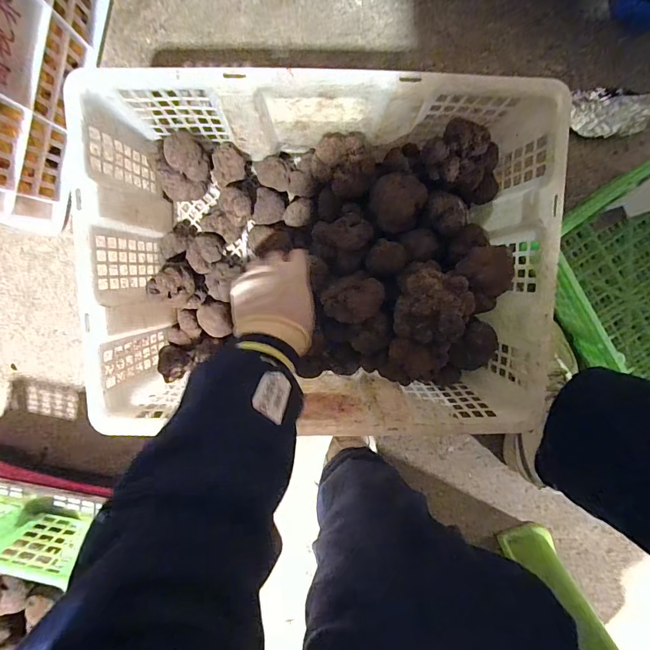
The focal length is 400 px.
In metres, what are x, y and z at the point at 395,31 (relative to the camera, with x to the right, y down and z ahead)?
(0.090, -0.378, 0.511)

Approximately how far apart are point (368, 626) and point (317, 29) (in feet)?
2.045

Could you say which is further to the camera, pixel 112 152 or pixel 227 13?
pixel 227 13

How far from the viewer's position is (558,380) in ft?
1.720

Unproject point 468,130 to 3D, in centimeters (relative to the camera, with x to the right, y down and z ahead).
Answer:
(14.8, -20.1, 40.9)

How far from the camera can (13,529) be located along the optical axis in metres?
0.442

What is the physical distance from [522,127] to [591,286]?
250 millimetres

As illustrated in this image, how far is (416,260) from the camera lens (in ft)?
1.625

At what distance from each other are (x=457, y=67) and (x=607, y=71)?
20.4 centimetres

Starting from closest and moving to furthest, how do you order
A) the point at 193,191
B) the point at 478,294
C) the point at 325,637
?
the point at 325,637, the point at 478,294, the point at 193,191

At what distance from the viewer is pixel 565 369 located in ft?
1.737

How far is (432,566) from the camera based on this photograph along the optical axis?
10.28 inches

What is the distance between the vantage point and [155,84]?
37.3 centimetres

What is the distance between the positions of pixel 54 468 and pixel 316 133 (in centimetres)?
57.6

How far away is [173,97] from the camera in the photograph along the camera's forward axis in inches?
15.47

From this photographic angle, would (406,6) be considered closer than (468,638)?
No

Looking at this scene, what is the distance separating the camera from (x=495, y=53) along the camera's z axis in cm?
51.4

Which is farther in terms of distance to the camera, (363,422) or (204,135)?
(204,135)

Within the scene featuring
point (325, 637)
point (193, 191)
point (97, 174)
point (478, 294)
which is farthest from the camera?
point (193, 191)

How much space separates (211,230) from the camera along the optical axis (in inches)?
19.90

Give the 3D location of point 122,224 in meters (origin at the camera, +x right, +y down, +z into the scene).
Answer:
(-0.218, -0.108, 0.426)

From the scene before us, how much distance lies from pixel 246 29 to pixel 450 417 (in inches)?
21.26

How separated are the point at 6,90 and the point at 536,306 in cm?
58.0
